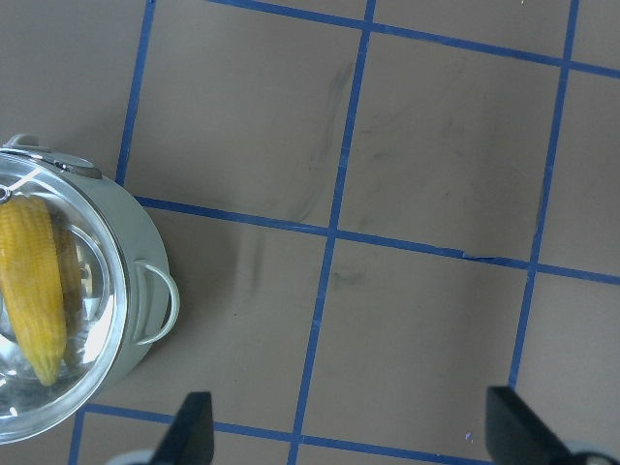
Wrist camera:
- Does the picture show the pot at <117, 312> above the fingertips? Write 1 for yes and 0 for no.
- 1.
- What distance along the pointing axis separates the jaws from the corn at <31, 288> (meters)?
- It's 0.248 m.
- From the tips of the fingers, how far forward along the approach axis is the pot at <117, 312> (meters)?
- Looks like 0.215 m.
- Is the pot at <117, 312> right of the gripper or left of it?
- Should be left.
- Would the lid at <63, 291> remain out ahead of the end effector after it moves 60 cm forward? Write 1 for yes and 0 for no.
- 0
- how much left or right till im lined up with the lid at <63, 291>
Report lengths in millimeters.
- It comes to 252 mm left.
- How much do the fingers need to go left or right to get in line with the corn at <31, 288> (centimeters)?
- About 26.9 cm left.
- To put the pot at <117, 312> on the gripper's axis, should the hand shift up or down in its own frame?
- Move down.
